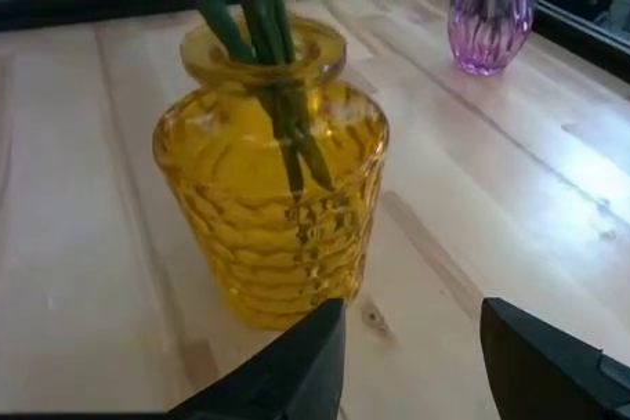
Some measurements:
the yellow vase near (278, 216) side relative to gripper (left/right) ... Left.
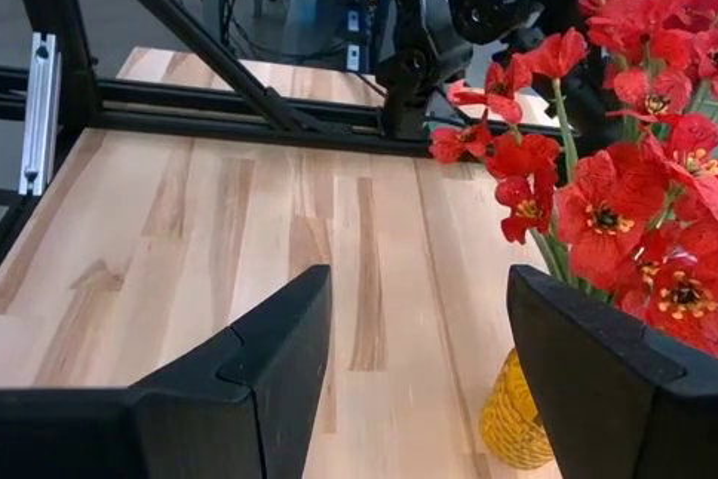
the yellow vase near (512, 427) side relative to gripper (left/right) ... Right.
